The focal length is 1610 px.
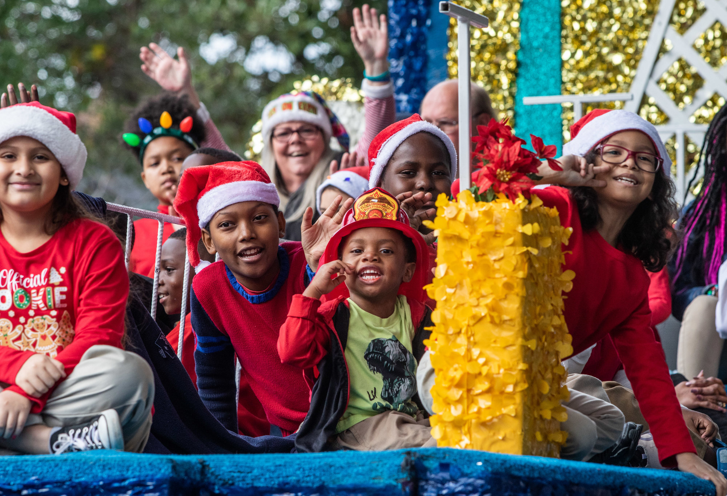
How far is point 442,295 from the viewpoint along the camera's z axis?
3.94m

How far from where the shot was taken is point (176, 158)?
8.60m

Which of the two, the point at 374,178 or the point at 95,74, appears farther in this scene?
the point at 95,74

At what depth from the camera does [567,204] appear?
4.98m

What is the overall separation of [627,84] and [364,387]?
272 inches

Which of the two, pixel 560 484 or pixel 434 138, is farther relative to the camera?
pixel 434 138

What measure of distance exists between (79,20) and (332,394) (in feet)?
67.2

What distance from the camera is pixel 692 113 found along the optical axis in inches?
425

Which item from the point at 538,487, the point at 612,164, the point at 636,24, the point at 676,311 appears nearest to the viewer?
the point at 538,487

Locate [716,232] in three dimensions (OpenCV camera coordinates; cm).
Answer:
(175, -8, 798)

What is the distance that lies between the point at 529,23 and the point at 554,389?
7.75 meters

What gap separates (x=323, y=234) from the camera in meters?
5.75

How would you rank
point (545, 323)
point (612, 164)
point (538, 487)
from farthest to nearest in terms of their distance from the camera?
point (612, 164) → point (545, 323) → point (538, 487)

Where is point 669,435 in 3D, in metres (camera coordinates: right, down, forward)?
(0.89, 0.55, 4.69)

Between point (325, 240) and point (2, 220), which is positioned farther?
point (325, 240)

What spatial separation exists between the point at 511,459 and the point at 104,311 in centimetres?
131

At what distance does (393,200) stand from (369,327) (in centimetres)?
44

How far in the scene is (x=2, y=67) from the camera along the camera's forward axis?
21.9 meters

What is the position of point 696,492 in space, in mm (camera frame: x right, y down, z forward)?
(885, 651, 4277)

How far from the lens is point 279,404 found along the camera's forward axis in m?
5.65

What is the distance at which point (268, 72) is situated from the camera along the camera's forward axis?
2436 centimetres

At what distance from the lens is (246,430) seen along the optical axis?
623 cm

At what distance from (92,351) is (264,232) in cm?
169
